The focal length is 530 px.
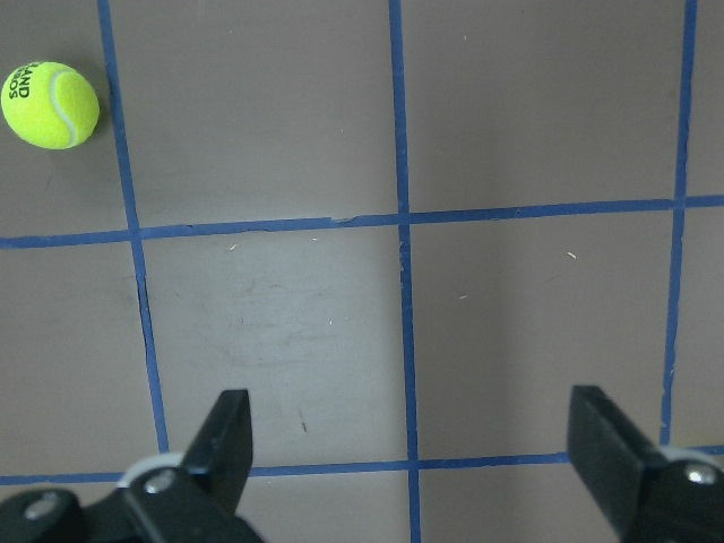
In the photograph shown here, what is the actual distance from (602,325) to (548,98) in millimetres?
205

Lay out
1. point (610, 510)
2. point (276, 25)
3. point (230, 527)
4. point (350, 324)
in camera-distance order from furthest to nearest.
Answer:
point (350, 324), point (276, 25), point (610, 510), point (230, 527)

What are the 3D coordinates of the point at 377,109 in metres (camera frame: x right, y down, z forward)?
(0.005, -0.134, 0.442)

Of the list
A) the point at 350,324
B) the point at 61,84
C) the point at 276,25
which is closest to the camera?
the point at 61,84

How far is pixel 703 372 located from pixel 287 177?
1.363ft

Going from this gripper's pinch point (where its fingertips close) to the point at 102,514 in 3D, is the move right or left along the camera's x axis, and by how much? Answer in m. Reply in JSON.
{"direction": "left", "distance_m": 0.062}

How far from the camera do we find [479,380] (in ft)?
1.60

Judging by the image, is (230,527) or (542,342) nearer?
(230,527)

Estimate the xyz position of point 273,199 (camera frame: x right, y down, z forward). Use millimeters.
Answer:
(-85, -61, 457)

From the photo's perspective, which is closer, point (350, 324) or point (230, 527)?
point (230, 527)

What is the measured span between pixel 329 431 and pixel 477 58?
1.167ft

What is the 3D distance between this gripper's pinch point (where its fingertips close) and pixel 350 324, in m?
0.32

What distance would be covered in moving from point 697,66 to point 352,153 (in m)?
0.29

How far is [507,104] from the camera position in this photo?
0.44 meters

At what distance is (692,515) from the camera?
8.7 centimetres

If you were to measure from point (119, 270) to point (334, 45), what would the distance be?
27.0cm

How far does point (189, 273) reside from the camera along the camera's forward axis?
1.542 ft

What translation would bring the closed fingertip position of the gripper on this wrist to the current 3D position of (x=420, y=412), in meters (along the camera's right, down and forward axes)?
(0.034, 0.094, 0.335)

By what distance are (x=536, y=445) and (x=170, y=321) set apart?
35.9cm

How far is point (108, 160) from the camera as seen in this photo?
45.2 cm

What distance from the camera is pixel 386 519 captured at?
0.52 metres

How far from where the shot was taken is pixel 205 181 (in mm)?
454

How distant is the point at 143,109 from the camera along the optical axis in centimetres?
44.3

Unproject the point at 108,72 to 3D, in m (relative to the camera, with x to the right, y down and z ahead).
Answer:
(-0.219, -0.164, 0.438)

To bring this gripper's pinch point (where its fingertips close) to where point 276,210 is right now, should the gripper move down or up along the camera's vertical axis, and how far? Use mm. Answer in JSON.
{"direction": "up", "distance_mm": 90}

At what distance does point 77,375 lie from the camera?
19.30 inches

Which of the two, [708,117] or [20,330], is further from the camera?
[20,330]
